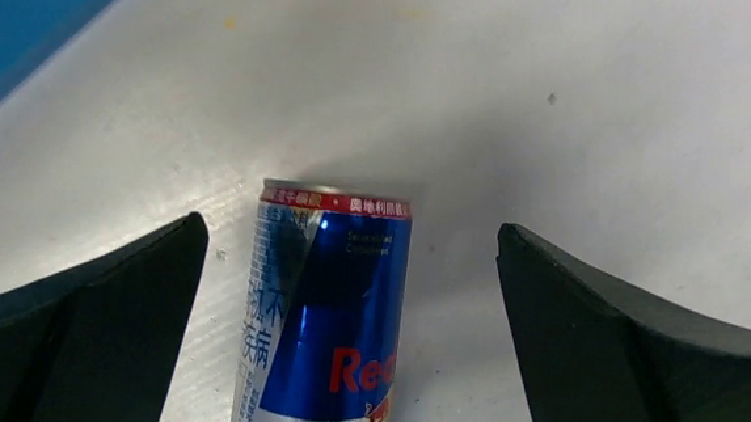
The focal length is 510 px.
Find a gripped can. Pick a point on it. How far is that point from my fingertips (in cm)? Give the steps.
Where the fingertips would meet: at (349, 232), depth ≈ 14.9 cm
Gripped can: at (329, 249), depth ≈ 15.4 cm
Ahead = object depth - fingertip depth = 15.4 - 14.9 = 0.5 cm
Right of the fingertips ≈ -0.6 cm
Down from the fingertips ≈ 0.6 cm
Straight-line distance = √(ahead² + right² + down²) = √(0.5² + (-0.6)² + 0.6²) = 1.0 cm
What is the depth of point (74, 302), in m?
0.09
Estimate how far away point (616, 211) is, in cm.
21.4
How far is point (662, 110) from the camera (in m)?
0.22
